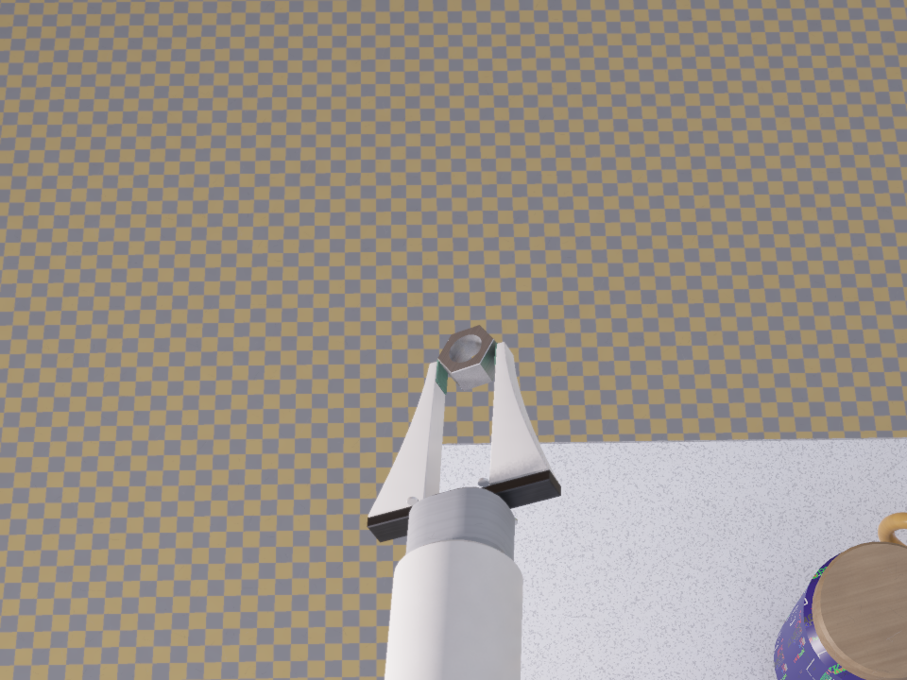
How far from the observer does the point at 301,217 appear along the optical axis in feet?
6.693

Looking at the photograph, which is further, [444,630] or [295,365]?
[295,365]

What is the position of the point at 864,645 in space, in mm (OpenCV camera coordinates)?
(221, 165, 953)

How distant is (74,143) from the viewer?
2.079 metres

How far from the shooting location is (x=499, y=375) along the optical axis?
80.9 centimetres

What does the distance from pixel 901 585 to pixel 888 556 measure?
17 millimetres

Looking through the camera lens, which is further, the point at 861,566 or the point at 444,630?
the point at 861,566

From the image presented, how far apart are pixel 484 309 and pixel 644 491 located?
889 mm

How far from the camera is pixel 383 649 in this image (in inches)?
71.67

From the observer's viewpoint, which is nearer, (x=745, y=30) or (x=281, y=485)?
(x=281, y=485)

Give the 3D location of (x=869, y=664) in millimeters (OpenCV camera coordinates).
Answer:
(223, 174, 949)

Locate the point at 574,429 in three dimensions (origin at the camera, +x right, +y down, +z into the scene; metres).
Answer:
(0.132, 0.097, 1.930)

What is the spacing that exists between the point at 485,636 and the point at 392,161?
141.7 centimetres

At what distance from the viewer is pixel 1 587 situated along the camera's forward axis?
6.047 ft

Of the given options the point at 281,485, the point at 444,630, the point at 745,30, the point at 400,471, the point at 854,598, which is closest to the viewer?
the point at 444,630

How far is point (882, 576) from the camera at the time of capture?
3.183 ft

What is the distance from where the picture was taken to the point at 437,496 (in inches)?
29.77

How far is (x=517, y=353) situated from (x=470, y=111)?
32.2 centimetres

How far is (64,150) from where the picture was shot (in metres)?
2.075

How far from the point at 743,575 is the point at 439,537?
40.4 cm

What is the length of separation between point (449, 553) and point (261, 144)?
4.639 ft

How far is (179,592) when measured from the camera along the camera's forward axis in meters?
1.844

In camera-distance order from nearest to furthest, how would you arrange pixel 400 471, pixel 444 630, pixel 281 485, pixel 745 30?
1. pixel 444 630
2. pixel 400 471
3. pixel 281 485
4. pixel 745 30
